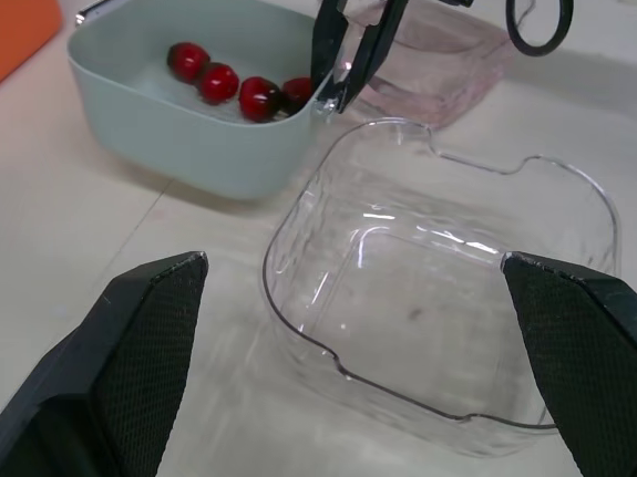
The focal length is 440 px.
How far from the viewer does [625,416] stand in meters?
0.063

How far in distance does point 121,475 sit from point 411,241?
0.247 m

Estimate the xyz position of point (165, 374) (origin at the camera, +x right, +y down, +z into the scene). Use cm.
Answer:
(-2.6, 2.3, 7.5)

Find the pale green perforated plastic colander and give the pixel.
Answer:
(182,130)

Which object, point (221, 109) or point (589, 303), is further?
point (221, 109)

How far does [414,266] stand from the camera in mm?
279

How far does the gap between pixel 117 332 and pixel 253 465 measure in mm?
171

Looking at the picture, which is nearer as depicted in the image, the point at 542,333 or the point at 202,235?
the point at 542,333

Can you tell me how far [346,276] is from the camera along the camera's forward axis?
27.2cm

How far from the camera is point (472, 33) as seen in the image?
40.8 centimetres

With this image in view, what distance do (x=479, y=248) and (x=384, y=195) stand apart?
7.4 centimetres

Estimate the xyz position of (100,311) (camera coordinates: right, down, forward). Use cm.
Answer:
(-3.4, 1.1, 6.7)

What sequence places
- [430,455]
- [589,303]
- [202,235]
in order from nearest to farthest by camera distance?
[589,303] → [430,455] → [202,235]

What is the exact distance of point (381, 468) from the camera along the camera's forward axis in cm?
20.7

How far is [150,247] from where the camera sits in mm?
279

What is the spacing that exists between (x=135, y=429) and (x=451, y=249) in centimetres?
25.1

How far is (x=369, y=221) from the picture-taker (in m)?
0.298

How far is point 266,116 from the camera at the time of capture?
1.028 ft
